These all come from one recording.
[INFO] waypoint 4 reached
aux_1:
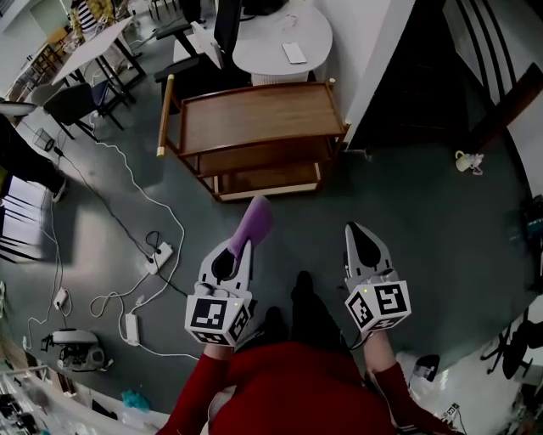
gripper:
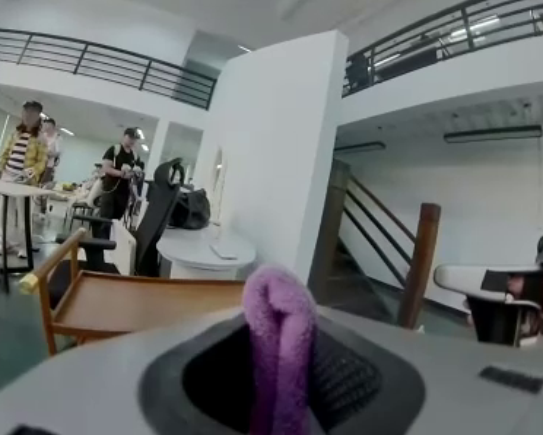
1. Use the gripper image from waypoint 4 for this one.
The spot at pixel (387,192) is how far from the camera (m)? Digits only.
2.93
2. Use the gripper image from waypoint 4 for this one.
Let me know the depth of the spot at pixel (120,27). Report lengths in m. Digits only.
2.80
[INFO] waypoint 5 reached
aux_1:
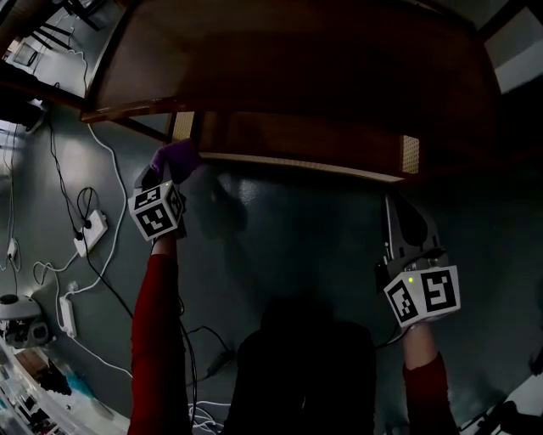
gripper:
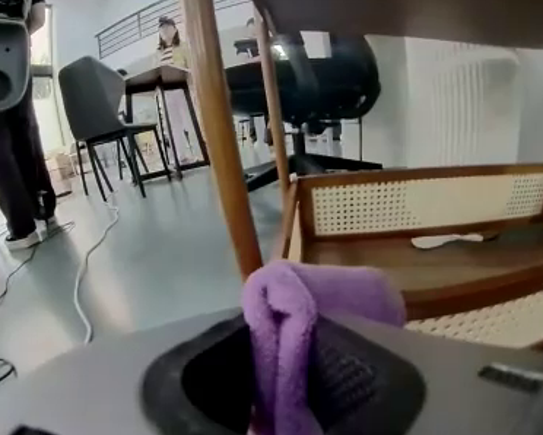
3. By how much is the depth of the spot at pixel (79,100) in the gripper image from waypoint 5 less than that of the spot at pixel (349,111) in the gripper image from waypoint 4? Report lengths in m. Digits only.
1.71
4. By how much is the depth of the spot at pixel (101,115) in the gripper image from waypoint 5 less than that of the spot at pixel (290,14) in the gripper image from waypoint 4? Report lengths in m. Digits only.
2.73
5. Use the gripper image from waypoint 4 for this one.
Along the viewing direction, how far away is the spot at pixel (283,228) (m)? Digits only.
1.10
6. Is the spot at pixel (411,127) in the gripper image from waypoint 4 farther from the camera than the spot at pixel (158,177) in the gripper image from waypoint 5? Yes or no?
yes
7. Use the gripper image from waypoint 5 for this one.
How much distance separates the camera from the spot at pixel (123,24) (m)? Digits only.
3.02
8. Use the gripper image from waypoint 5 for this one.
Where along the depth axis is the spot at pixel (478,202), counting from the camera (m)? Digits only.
0.36
